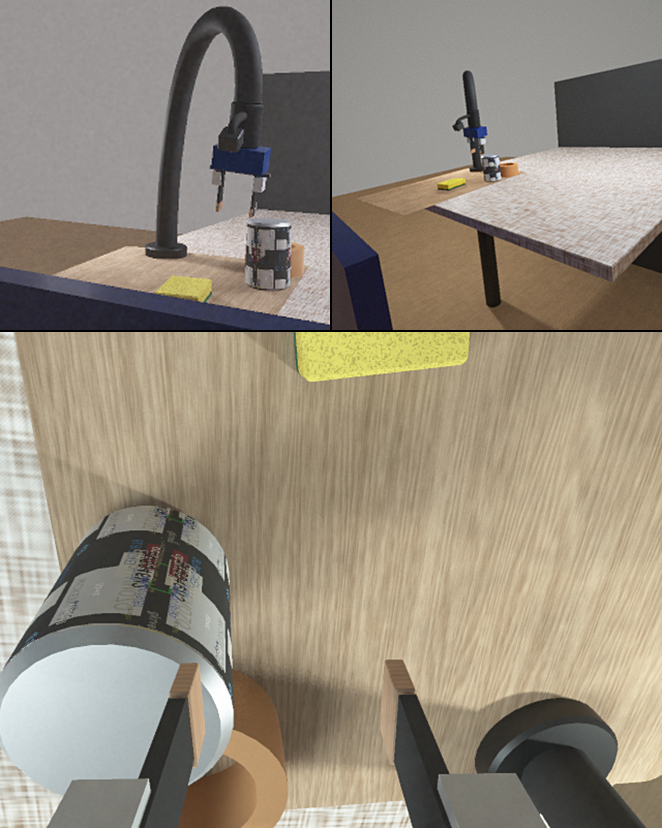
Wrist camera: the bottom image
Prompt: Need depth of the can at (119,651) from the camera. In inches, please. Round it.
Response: 5 inches

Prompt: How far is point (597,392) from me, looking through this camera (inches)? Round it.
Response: 10 inches

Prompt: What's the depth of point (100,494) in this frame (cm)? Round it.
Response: 22 centimeters

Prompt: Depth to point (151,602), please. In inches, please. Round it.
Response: 6 inches

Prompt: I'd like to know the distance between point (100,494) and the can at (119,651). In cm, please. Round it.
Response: 11 centimeters

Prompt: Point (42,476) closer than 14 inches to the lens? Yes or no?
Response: Yes

